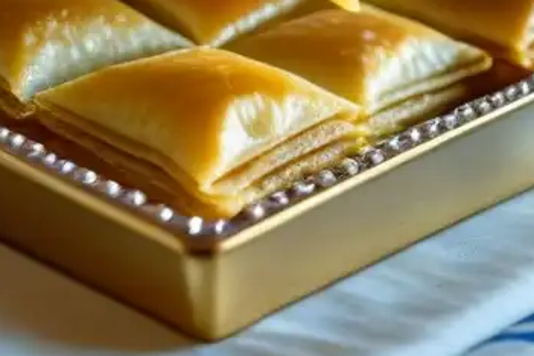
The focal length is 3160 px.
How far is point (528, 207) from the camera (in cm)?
93.0
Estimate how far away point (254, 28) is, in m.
0.99
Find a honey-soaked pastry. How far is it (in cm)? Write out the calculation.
Location: (198, 128)
Edge pixels: (40, 119), (355, 137)
Size in the image = √((355 - 40)² + (137 - 119)²) = 316 px
Physical size ≈ 9.0 cm
Depth = focal length × physical size / size in the image = 3160 × 9.0 / 316 = 90.0 cm
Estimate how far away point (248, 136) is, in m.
0.89
